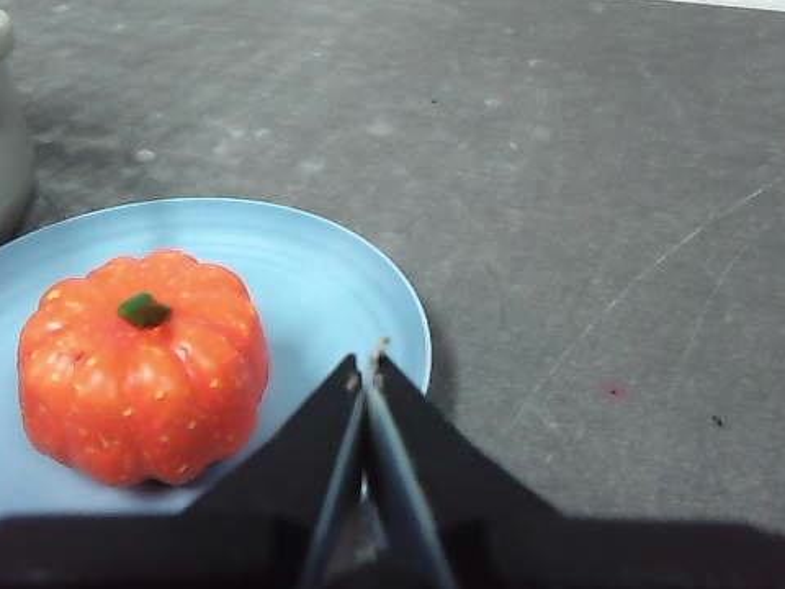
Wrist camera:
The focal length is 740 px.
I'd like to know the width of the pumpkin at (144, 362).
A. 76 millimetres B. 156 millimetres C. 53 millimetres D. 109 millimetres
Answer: A
